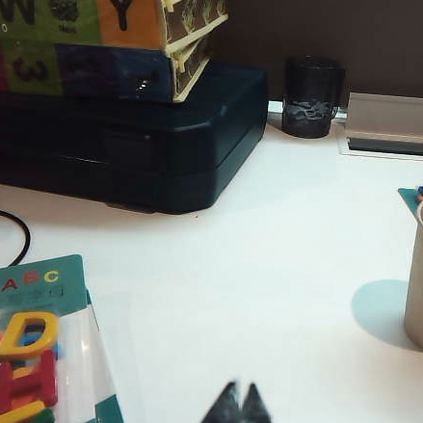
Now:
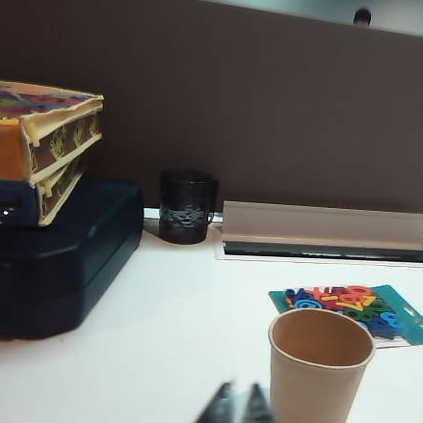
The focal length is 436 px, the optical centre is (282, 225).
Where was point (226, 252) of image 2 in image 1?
[351, 148]
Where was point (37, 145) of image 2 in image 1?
[171, 10]
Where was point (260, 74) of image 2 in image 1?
out of view
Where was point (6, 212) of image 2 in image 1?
[143, 85]
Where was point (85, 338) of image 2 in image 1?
[217, 217]
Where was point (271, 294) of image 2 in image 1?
[401, 191]
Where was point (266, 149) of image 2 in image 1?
[402, 31]
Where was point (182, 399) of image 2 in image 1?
[312, 280]
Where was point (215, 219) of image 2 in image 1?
[338, 114]
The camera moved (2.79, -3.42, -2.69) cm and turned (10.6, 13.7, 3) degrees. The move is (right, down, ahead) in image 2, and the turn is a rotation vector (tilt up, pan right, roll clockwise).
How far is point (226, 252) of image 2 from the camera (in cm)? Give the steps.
In image 1: (351, 148)
Lens distortion: small
Corrected for the turn = (351, 148) rotated by (-10.6, -13.7, -3) degrees = (244, 229)
Parallax in y = 229 - 252 = -23 px
Pixels from centre = 229 - 225 = 4 px
Depth = (focal length * move down - pixels from centre * move ahead) / parallax = (436 * (-3.42) - 4 * (-2.69)) / (-23) = (-1491.12 - (-10.76)) / (-23) = -1480.36 / (-23) = 64.4 cm
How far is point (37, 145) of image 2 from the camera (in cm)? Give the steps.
In image 1: (171, 10)
Lens distortion: small
Corrected for the turn = (171, 10) rotated by (-10.6, -13.7, -3) degrees = (53, 97)
Parallax in y = 97 - 145 = -48 px
Pixels from centre = 97 - 225 = -128 px
Depth = (focal length * move down - pixels from centre * move ahead) / parallax = (436 * (-3.42) - (-128) * (-2.69)) / (-48) = (-1491.12 - 344.32) / (-48) = -1835.44 / (-48) = 38.2 cm
